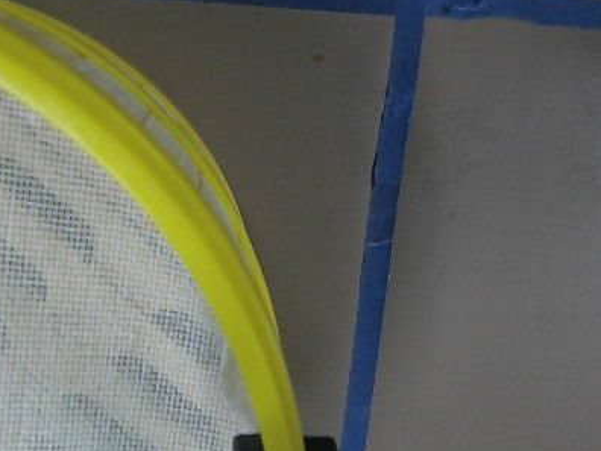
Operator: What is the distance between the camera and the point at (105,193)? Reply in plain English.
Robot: About 14.3 centimeters from the camera.
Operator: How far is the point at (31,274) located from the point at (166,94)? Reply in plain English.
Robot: Somewhere around 10.0 centimeters.
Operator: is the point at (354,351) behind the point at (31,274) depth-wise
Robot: yes
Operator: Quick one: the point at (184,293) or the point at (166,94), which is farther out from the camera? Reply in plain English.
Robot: The point at (166,94) is further.
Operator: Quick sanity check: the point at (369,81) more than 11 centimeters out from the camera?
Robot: yes
